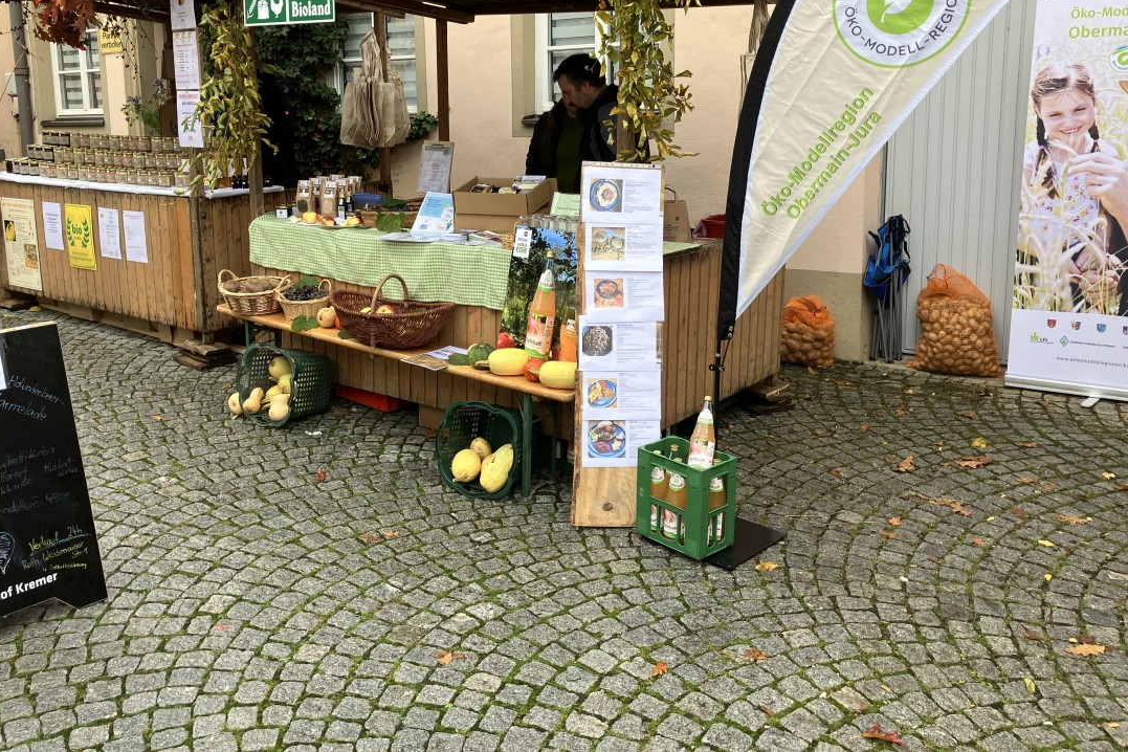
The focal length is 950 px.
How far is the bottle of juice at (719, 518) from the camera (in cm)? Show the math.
Edges: (717, 476), (716, 542)
Actual size ≈ 27.0 cm
Size in pixels = sqrt((717 - 716)^2 + (542 - 476)^2) = 66 px
Depth = focal length * actual size / size in pixels = 950 * 27.0 / 66 = 388.6 cm
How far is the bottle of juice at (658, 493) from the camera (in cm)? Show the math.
Edges: (658, 465), (658, 530)
Actual size ≈ 27.7 cm
Size in pixels = 530 - 465 = 65 px
Depth = focal length * actual size / size in pixels = 950 * 27.7 / 65 = 404.8 cm
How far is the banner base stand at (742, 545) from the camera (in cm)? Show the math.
Edges: (707, 562), (765, 526)
Actual size ≈ 29.1 cm
Size in pixels = sqrt((765 - 707)^2 + (562 - 526)^2) = 68 px
Depth = focal length * actual size / size in pixels = 950 * 29.1 / 68 = 406.5 cm
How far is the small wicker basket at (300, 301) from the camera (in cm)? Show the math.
Edges: (275, 297), (330, 297)
Actual size ≈ 32.0 cm
Size in pixels = 330 - 275 = 55 px
Depth = focal length * actual size / size in pixels = 950 * 32.0 / 55 = 552.7 cm
